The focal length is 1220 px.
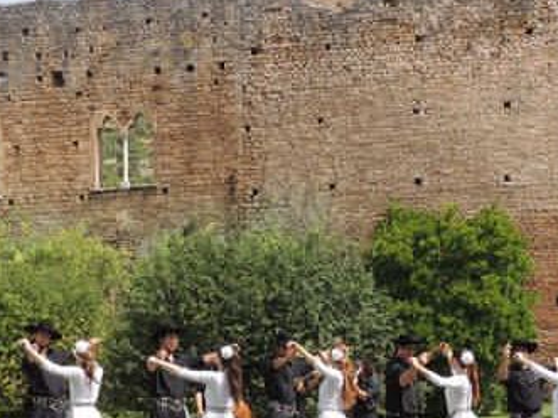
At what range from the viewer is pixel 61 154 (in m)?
27.9

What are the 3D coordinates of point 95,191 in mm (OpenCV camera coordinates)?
(-4160, -404, 27621)

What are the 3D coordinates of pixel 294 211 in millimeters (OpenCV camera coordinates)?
(325, 52, 26081)

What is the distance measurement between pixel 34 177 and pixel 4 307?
555 cm

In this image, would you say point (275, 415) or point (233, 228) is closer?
point (275, 415)

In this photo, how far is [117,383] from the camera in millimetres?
21075

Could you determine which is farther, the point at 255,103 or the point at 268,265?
the point at 255,103

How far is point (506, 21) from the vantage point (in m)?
25.7

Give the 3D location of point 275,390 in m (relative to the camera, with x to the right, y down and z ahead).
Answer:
(-0.04, 1.95, 13.24)

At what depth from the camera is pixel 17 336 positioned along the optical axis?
22821mm

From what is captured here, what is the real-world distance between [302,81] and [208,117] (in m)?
2.26

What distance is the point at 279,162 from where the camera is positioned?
26638mm

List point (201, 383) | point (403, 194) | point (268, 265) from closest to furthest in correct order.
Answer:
point (201, 383), point (268, 265), point (403, 194)

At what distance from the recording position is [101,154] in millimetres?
28104

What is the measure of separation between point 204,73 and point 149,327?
320 inches

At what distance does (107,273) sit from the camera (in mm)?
25194

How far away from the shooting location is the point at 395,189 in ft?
84.9

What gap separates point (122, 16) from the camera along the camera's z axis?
28.0 meters

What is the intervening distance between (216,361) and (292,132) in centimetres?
1464

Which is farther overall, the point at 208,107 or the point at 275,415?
the point at 208,107

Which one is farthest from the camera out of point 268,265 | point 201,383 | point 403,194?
point 403,194

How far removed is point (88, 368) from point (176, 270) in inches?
364

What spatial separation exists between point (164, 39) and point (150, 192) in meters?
3.53
